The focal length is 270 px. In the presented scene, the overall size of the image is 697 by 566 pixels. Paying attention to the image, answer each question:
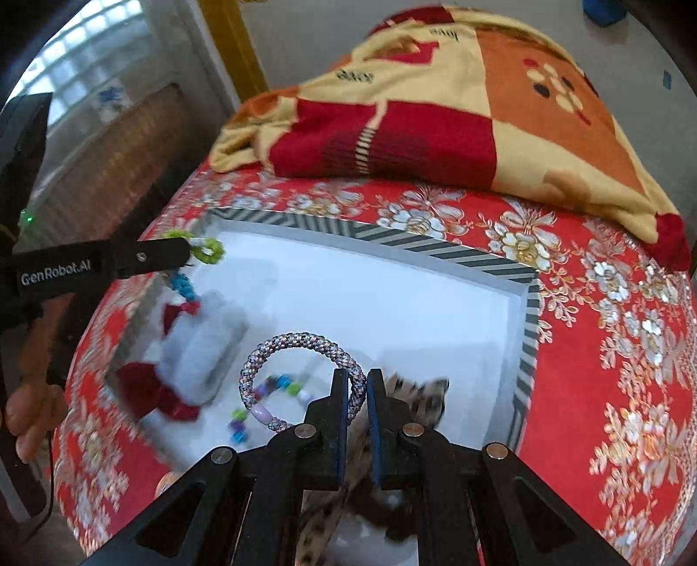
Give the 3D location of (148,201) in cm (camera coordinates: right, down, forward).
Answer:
(-43.0, -19.0, 44.9)

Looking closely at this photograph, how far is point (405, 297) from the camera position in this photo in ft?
0.668

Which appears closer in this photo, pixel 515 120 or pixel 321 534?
pixel 321 534

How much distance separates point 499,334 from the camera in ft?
0.568

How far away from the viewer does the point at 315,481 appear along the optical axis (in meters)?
0.058

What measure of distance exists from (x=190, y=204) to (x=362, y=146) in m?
0.284

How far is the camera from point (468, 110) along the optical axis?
0.245 metres

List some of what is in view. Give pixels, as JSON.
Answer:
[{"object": "grey-pink braided bracelet", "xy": [296, 342]}, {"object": "leopard-print scrunchie", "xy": [418, 392]}, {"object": "beaded bracelet", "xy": [278, 386]}]

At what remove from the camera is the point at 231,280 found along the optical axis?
248mm

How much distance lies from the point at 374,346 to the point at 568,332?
161 millimetres

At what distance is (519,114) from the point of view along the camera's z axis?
0.750 ft

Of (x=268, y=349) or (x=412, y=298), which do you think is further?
(x=412, y=298)

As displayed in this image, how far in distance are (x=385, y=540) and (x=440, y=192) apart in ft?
1.016

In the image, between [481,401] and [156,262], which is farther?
[481,401]

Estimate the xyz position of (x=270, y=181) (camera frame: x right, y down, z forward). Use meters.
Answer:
(-0.105, -0.139, 0.340)

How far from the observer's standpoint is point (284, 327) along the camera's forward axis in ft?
0.682

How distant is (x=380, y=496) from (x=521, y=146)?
0.331 meters

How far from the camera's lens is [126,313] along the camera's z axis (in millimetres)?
268
